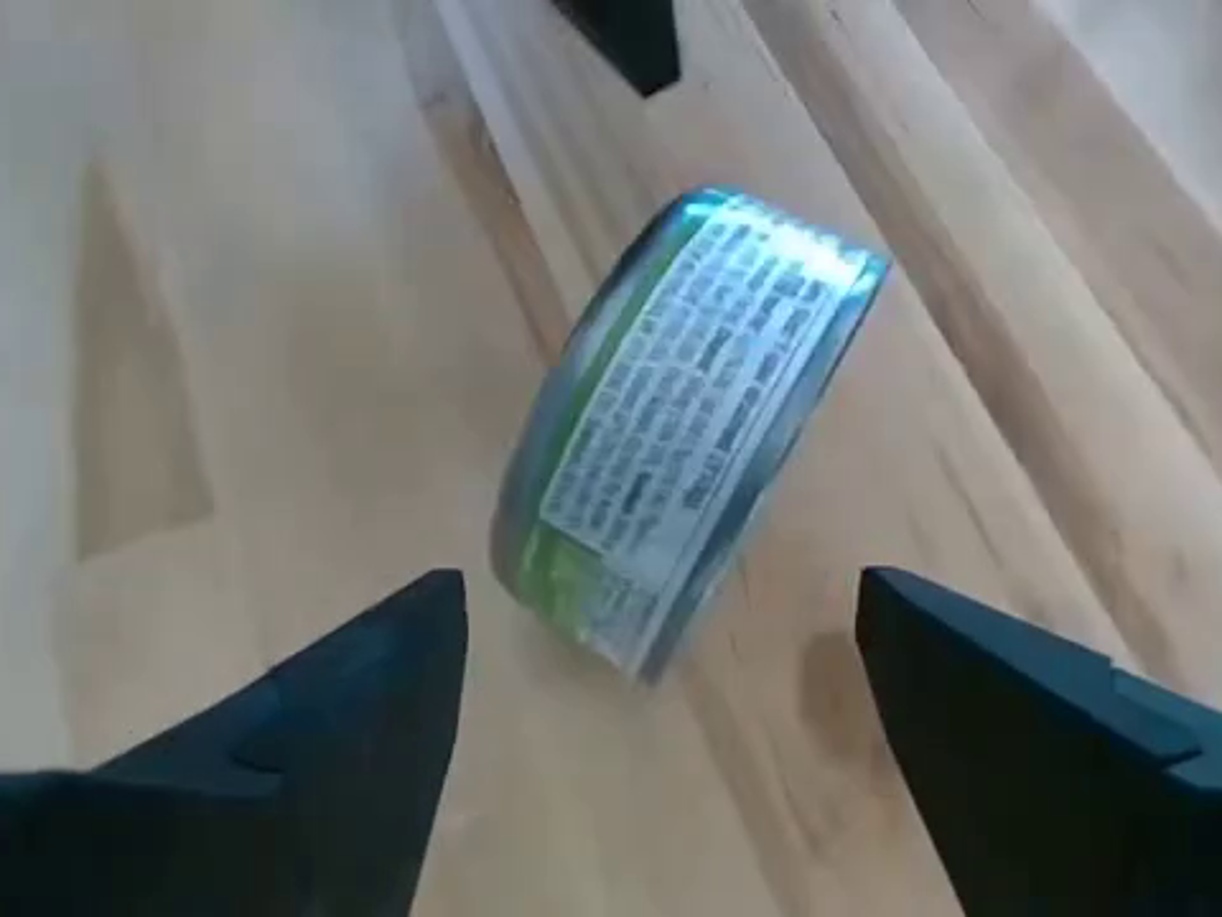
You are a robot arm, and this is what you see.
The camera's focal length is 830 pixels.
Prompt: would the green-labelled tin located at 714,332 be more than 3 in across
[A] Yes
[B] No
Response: [B] No

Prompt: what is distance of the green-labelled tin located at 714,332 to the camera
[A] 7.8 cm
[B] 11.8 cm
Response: [B] 11.8 cm

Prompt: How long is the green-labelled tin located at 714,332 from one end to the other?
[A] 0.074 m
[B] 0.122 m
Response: [A] 0.074 m

